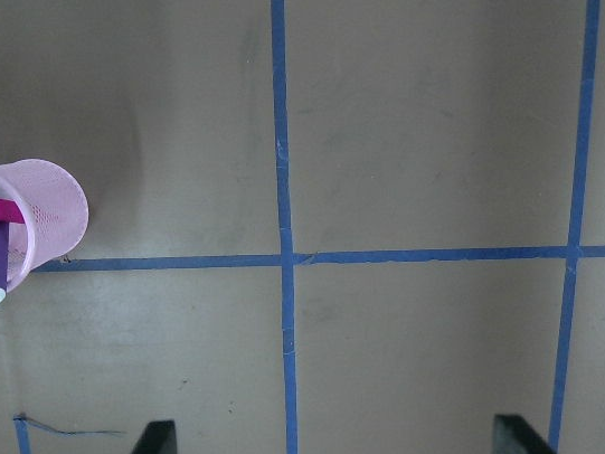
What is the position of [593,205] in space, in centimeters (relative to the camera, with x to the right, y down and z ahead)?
(23.6, -1.8, 42.7)

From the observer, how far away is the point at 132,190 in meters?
0.422

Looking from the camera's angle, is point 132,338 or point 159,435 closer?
point 159,435

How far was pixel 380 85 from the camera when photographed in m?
0.408

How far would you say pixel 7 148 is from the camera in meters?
0.415

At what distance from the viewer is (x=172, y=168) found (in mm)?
419

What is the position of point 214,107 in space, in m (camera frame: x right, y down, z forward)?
(-0.069, -0.093, 0.410)

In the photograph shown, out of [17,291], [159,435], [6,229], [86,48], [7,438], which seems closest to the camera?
[159,435]

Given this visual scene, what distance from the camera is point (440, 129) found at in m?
0.414

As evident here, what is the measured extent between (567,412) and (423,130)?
0.936ft

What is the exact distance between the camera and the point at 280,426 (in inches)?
18.34

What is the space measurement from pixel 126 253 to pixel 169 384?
4.86 inches

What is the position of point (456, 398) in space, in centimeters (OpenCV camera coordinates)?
(13.7, 15.3, 46.1)

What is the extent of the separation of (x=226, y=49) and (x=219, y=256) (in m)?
0.164

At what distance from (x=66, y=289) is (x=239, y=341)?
15.4cm

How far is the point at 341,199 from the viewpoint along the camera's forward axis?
0.425 m

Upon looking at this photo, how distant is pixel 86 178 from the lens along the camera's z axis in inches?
16.52

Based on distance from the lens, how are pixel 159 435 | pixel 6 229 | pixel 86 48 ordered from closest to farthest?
pixel 159 435 < pixel 6 229 < pixel 86 48

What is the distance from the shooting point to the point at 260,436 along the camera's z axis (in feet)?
1.535

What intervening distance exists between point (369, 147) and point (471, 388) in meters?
0.232

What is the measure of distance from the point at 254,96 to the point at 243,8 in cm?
6.5

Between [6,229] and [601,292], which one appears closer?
[6,229]

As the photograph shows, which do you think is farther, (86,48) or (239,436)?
(239,436)
